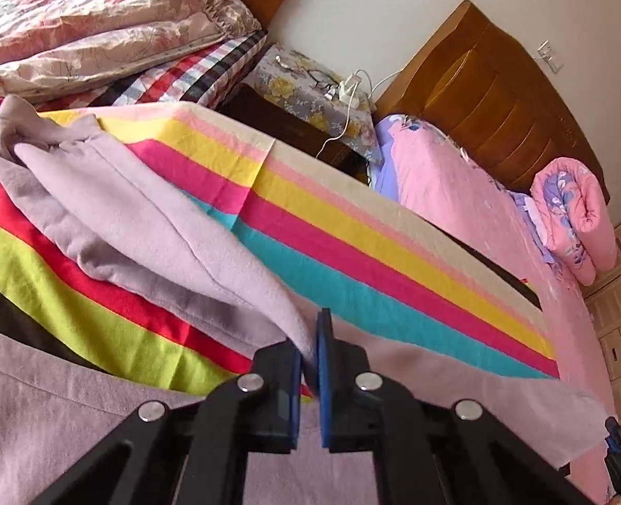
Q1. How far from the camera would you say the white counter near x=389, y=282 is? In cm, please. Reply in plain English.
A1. I'd need a view that shows the white counter, and this one doesn't.

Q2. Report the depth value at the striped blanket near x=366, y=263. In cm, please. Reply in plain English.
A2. 34.7 centimetres or so.

